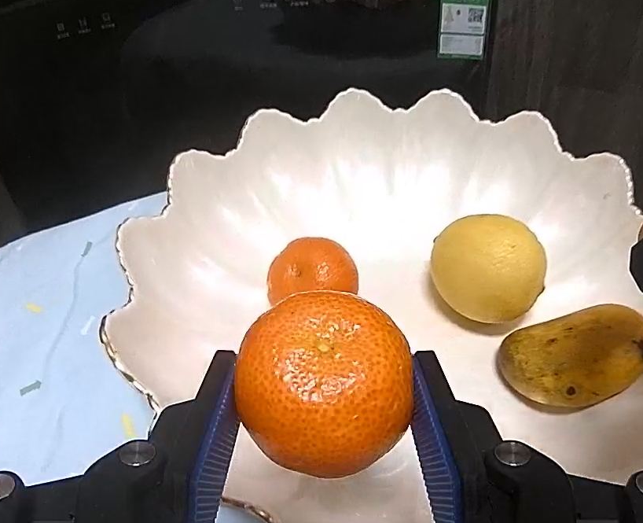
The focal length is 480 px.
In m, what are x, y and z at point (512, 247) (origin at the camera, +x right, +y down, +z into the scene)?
(0.090, -0.006, 0.216)

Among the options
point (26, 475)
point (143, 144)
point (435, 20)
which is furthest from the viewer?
point (143, 144)

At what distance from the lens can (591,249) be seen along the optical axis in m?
0.250

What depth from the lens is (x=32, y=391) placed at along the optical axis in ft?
0.763

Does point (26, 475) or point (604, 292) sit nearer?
point (26, 475)

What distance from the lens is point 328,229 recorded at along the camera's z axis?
0.984ft

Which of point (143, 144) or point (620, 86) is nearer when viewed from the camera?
point (620, 86)

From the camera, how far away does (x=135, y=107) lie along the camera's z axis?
46.2 cm

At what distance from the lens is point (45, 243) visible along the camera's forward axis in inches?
12.57

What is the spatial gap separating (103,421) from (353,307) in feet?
0.587

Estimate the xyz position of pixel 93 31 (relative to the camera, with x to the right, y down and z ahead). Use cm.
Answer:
(-22.6, -22.4, 39.8)

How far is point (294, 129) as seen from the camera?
11.80 inches

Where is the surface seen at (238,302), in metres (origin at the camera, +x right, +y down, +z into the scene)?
(-0.045, 0.022, 0.260)

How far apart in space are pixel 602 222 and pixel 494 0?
0.241m

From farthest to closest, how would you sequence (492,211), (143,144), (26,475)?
(143,144), (492,211), (26,475)

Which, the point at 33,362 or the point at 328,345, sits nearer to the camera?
the point at 328,345

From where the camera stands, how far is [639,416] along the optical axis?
0.163 m

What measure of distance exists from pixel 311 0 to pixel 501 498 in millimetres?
411

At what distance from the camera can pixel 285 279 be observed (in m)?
0.234

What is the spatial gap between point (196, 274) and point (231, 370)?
15.0 cm

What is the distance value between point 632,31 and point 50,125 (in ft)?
2.073

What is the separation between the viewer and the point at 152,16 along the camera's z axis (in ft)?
1.282

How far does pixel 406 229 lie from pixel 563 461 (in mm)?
173
